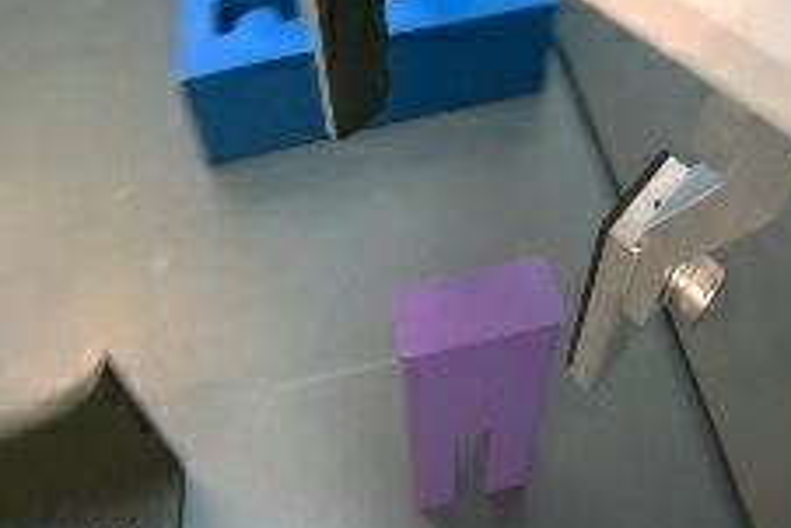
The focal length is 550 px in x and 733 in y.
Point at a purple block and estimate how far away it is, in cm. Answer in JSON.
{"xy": [477, 351], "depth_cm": 17.2}
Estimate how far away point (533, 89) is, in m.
0.37
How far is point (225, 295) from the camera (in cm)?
30.2
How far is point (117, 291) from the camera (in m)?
0.30
